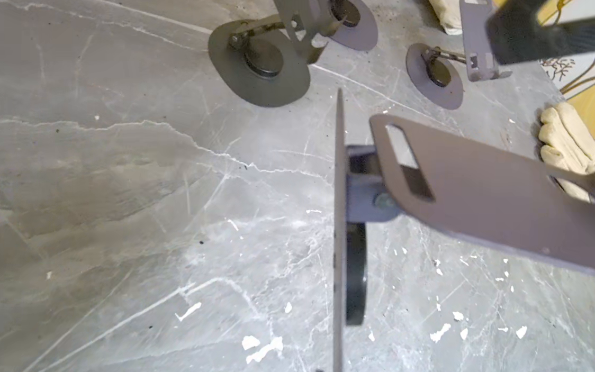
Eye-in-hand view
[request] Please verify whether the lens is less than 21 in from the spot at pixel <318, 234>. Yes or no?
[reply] yes
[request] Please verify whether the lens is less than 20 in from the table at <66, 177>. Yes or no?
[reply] yes
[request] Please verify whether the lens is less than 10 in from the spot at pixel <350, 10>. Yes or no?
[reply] no
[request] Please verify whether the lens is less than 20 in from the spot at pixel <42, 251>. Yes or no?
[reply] yes
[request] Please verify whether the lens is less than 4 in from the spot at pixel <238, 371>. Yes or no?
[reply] no
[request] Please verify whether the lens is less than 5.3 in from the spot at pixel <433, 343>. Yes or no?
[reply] no
